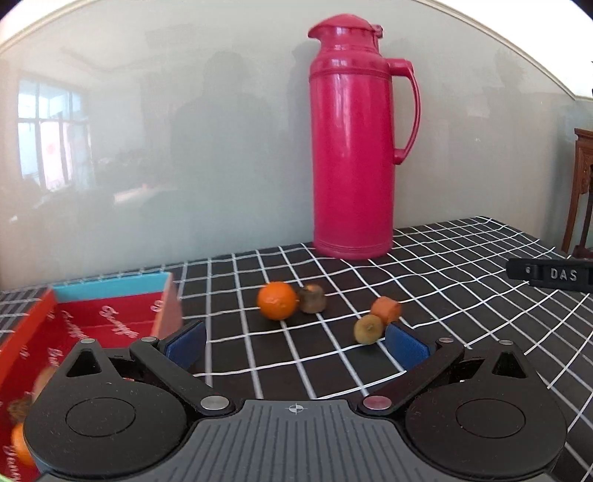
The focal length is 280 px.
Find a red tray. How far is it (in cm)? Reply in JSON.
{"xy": [111, 315], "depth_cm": 26.1}
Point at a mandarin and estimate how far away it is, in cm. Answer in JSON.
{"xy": [277, 300], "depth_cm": 26.7}
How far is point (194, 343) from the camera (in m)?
0.116
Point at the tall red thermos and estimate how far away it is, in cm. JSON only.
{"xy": [352, 148], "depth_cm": 35.8}
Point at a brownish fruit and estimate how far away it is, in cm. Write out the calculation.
Pixel: (312, 298)
Edges: (310, 283), (313, 313)
Apparent size = √((313 − 310)² + (313 − 283)²) = 30 px
Actual size ≈ 3.2 cm
Distance from the camera = focal length × actual size / apparent size = 280 × 3.2 / 30 = 29.9 cm
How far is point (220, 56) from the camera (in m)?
0.359
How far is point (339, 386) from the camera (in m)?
0.199
